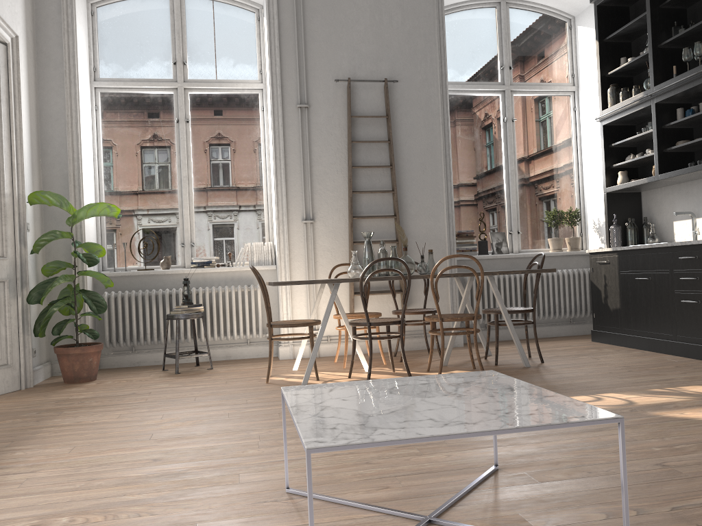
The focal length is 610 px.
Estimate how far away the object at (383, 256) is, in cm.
510.8
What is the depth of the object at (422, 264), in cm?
516.1
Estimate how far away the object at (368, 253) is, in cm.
520.0
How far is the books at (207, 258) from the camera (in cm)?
623.8
